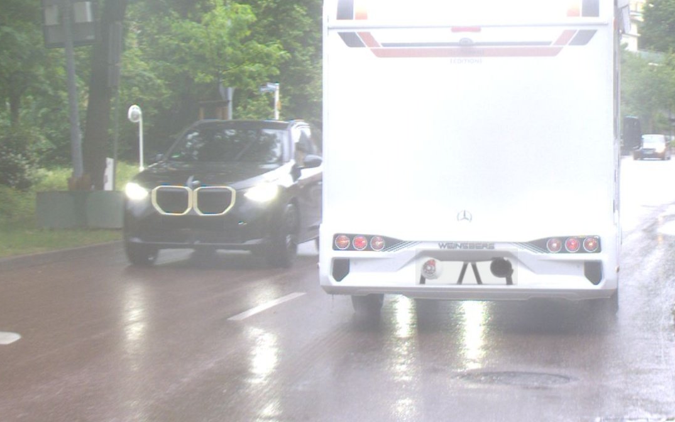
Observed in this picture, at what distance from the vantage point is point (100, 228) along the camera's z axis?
28.2 m

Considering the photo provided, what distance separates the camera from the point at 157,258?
24.4 metres

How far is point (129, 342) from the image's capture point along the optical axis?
15865 millimetres

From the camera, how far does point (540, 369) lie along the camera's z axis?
51.7ft

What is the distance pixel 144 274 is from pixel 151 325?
5.48 metres

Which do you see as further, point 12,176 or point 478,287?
point 12,176

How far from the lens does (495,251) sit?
15.8 m

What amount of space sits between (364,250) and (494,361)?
1247 millimetres

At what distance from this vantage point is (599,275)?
15753mm

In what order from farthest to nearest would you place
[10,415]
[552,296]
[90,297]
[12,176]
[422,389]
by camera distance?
[12,176]
[90,297]
[552,296]
[422,389]
[10,415]

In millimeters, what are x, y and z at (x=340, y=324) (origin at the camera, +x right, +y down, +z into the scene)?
(20, 844, 16208)

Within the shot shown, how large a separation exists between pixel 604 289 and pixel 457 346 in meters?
1.14

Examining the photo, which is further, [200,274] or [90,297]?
[200,274]

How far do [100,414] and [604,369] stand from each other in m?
5.04

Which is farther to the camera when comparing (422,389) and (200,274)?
(200,274)

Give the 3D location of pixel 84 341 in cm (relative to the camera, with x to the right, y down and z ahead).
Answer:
(-185, 95, 1577)

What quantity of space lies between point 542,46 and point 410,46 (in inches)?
38.0

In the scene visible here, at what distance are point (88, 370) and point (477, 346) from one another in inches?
126

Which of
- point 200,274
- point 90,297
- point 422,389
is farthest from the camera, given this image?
point 200,274

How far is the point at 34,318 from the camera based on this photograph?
17385 mm

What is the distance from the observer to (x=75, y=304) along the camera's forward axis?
1883 centimetres

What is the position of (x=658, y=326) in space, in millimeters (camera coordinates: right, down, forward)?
(2517, 901, 17065)

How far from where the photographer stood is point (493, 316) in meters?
15.7
